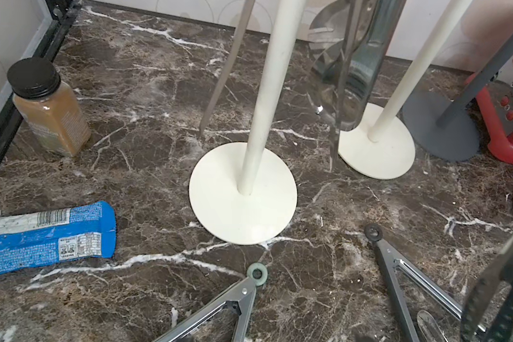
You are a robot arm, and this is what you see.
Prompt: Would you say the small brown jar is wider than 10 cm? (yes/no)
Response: No

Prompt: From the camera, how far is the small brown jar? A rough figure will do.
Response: Roughly 33 cm from the viewpoint.

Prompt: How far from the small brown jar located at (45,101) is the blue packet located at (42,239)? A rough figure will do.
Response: Roughly 13 cm.

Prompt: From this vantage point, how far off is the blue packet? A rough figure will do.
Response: 33 cm, roughly.

